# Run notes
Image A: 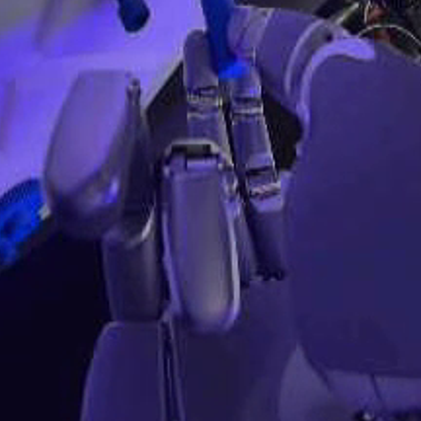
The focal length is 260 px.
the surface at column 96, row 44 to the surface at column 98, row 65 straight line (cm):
2.1
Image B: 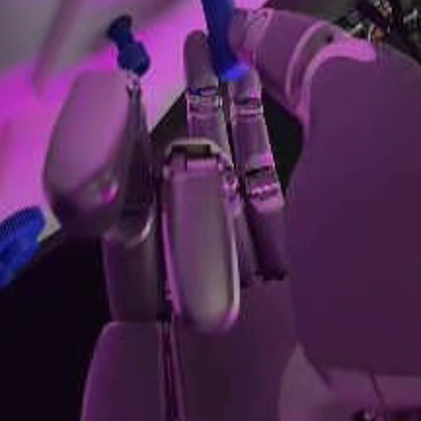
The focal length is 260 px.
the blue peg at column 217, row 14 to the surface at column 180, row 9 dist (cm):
2.4
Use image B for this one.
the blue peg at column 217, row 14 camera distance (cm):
11.8
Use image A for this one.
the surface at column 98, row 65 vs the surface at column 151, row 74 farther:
surface at column 151, row 74
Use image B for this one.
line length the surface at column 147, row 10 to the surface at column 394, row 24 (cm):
56.4
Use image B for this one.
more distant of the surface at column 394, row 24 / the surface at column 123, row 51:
surface at column 394, row 24
